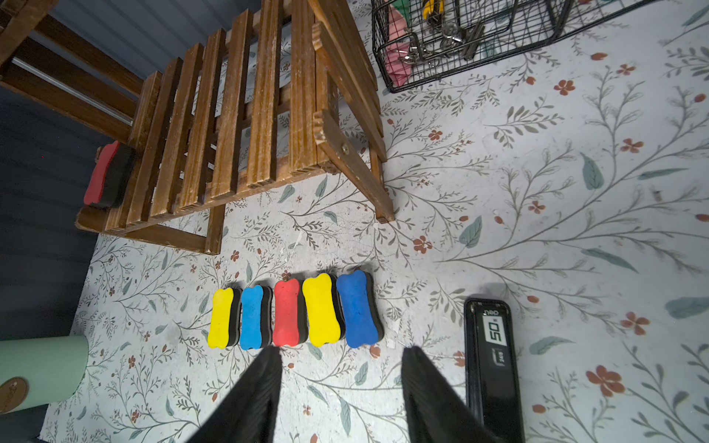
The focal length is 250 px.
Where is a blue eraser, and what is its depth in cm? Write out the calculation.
Position in the image: (363, 323)
Edges: (343, 311), (375, 305)
Apparent size = √((375 - 343)² + (311 - 305)²) = 33 px
Actual size ≈ 3.5 cm
Distance = focal length · actual size / apparent size = 250 · 3.5 / 33 = 26.5 cm
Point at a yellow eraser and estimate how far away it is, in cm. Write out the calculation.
Position in the image: (318, 288)
Edges: (307, 312), (340, 306)
Apparent size = √((340 - 307)² + (312 - 306)²) = 34 px
Actual size ≈ 4.0 cm
Distance = focal length · actual size / apparent size = 250 · 4.0 / 34 = 29.4 cm
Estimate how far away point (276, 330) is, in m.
0.297
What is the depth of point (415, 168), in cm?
30.5
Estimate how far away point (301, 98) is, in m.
0.200
